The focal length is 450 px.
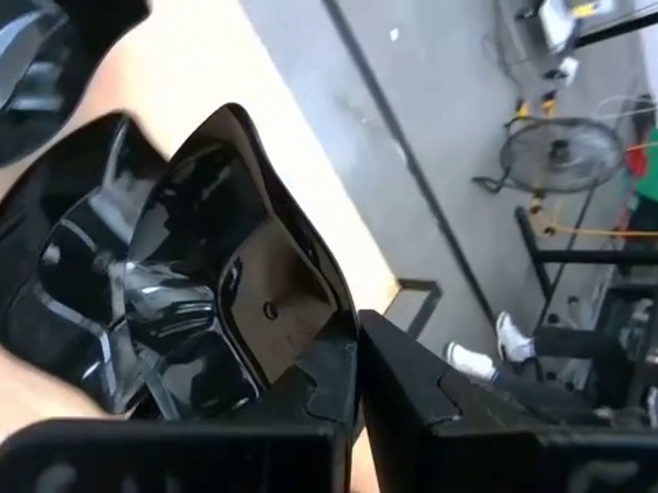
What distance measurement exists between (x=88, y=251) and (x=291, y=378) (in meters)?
0.116

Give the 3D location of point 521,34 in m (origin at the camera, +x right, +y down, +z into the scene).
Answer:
(1.152, -1.273, 2.746)

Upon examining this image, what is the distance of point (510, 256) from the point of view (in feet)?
9.125

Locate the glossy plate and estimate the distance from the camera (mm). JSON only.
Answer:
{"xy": [165, 274], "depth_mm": 140}

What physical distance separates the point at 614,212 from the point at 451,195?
256.4cm

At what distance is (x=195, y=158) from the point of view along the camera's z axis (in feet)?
0.415

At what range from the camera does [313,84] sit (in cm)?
158.5

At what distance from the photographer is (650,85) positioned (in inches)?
161.86

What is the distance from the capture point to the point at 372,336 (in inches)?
3.49

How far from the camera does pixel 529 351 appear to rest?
8.717 ft

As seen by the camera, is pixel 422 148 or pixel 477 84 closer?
pixel 422 148

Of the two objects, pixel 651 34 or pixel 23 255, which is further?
pixel 651 34

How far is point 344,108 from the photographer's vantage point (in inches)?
66.92

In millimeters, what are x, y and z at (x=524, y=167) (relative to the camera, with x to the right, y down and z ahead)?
(1103, -447, 2596)

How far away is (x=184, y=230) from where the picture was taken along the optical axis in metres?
0.133

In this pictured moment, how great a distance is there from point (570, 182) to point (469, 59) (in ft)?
2.821

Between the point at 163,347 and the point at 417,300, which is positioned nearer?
the point at 163,347

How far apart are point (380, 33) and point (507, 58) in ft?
3.850
